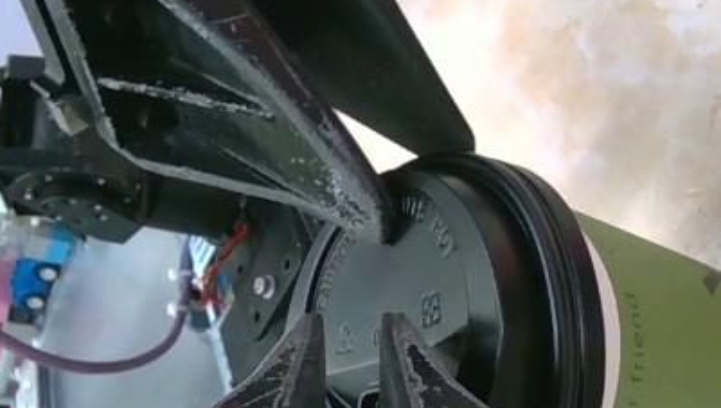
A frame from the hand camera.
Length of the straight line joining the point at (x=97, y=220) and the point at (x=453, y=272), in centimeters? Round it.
Somewhere around 32 centimeters.
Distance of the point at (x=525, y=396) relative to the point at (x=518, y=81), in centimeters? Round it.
Approximately 21 centimeters.
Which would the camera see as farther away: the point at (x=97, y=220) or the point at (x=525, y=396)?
The point at (x=97, y=220) is further.
